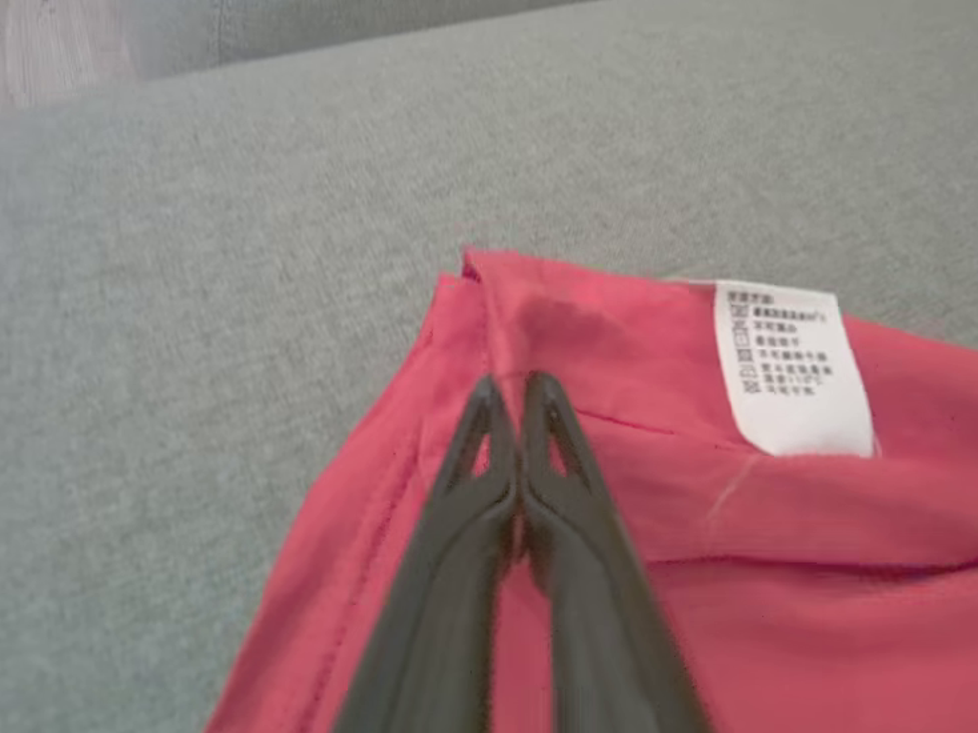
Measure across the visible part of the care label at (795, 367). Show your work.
True size ≈ 2.8 cm
Edges: (725, 382), (853, 356)
Size in pixels = √((853 − 725)² + (382 − 356)²) = 131 px
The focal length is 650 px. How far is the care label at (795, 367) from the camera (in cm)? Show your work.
Depth = focal length × true size ÷ size in pixels = 650 × 2.8 ÷ 131 = 13.9 cm
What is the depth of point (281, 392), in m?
0.153
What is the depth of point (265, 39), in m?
0.350
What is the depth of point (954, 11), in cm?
29.3
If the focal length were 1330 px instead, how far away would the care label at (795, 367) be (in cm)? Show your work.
Depth = focal length × true size ÷ size in pixels = 1330 × 2.8 ÷ 131 = 28.4 cm
